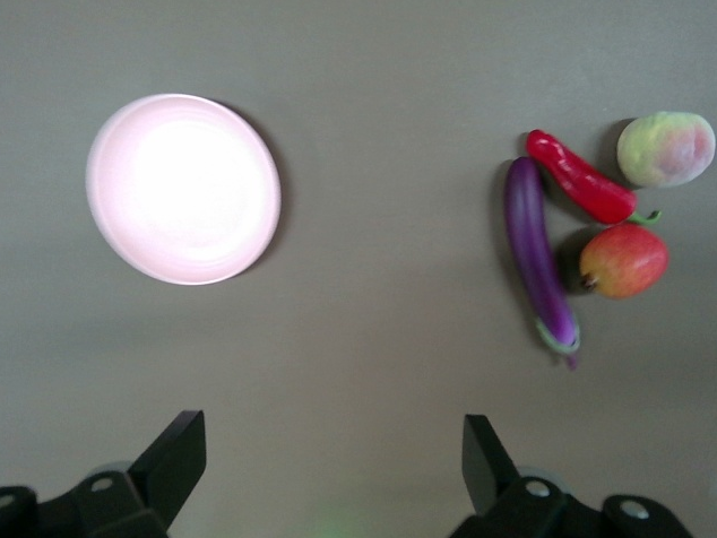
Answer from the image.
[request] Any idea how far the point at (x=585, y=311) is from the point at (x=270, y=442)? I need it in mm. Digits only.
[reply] 421
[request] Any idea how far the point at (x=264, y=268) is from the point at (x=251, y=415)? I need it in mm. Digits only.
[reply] 194
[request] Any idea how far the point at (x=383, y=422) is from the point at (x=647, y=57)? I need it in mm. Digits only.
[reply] 499
